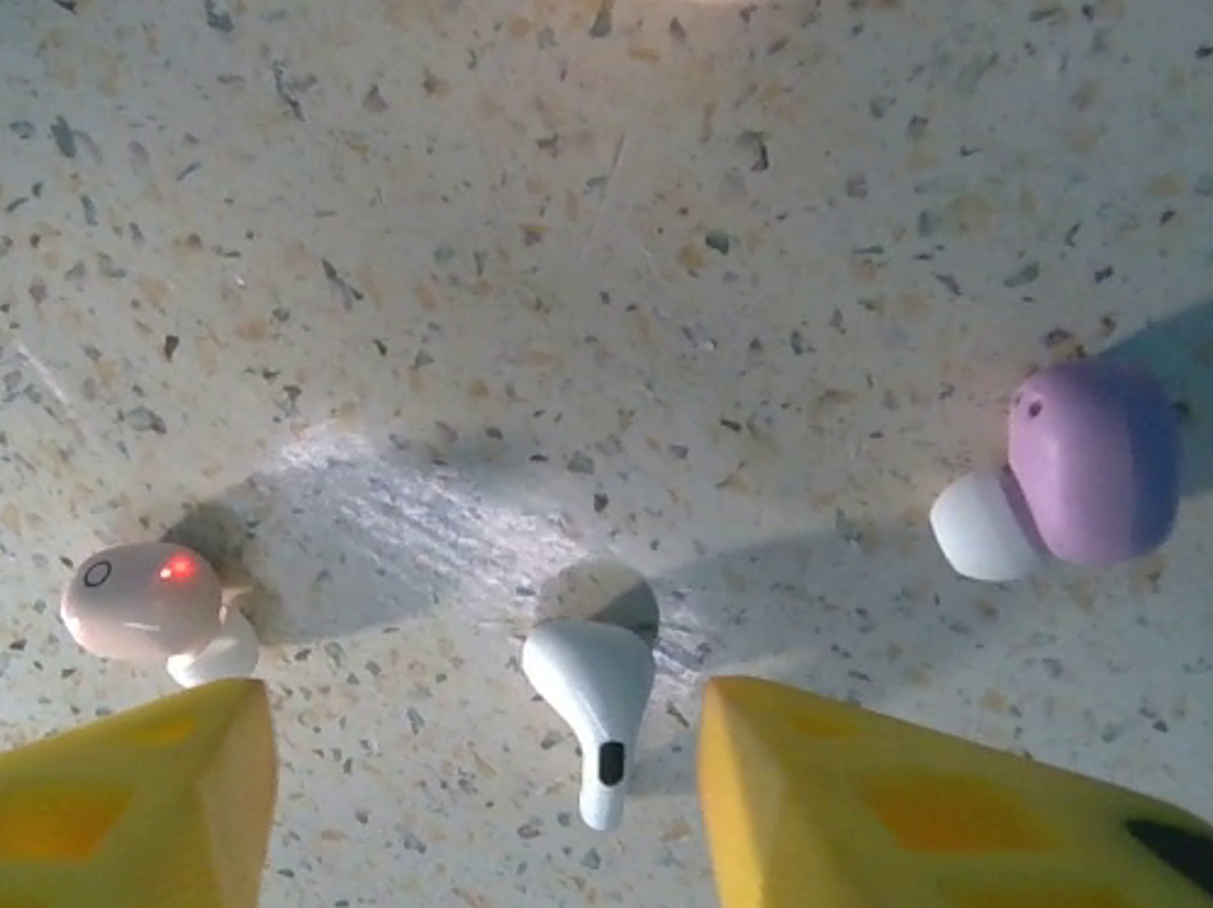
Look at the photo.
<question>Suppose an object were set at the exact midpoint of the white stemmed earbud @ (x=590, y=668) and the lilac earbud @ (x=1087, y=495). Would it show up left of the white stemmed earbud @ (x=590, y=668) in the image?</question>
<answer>No.</answer>
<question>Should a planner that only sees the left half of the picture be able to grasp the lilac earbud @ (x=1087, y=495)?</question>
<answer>No.</answer>
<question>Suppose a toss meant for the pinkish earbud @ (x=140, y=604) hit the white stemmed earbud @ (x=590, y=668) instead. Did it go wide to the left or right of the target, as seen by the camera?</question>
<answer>Right.</answer>
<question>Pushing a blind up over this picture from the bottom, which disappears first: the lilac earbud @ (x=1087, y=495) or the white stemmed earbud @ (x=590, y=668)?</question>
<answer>The white stemmed earbud.</answer>
